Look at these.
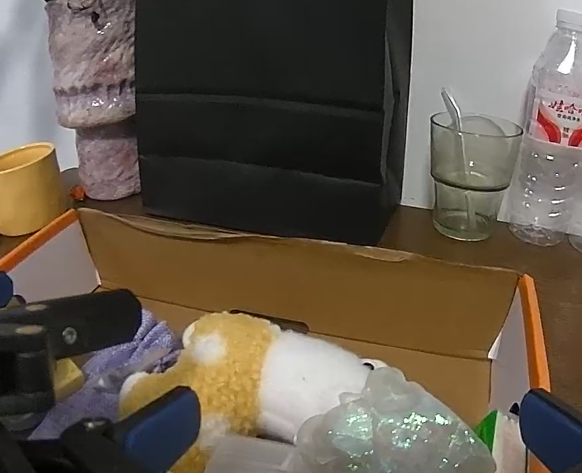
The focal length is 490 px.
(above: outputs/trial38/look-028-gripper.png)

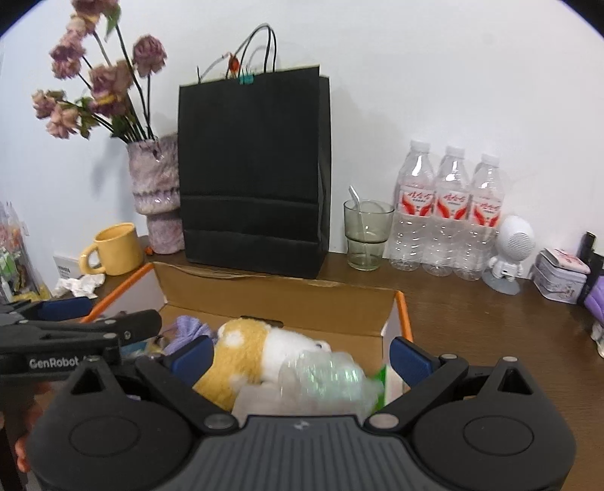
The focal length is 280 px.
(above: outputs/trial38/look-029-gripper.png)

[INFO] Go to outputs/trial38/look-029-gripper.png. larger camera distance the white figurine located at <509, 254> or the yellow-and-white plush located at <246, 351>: white figurine
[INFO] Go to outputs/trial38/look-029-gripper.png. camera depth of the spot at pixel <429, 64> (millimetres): 341
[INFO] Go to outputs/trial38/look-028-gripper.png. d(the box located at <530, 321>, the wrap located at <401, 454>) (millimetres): 120
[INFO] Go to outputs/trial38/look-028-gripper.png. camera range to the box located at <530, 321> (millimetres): 226
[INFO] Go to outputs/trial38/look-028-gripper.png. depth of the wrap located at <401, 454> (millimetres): 146
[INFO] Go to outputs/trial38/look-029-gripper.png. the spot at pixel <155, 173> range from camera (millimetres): 445
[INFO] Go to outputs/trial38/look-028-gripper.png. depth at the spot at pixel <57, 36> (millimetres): 461
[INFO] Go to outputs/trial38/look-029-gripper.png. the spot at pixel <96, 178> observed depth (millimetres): 640
